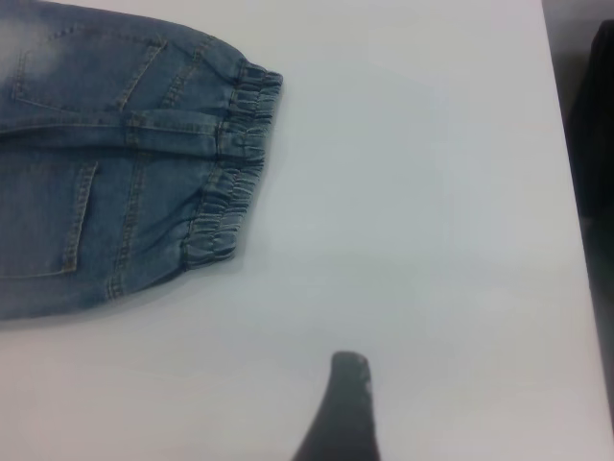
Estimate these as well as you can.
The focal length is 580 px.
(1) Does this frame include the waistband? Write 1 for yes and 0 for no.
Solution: 1
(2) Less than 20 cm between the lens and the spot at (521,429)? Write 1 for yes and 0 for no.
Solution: 0
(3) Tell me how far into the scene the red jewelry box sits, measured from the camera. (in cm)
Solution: The camera can't see the red jewelry box from here.
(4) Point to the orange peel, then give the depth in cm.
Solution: This photo doesn't show any orange peel.
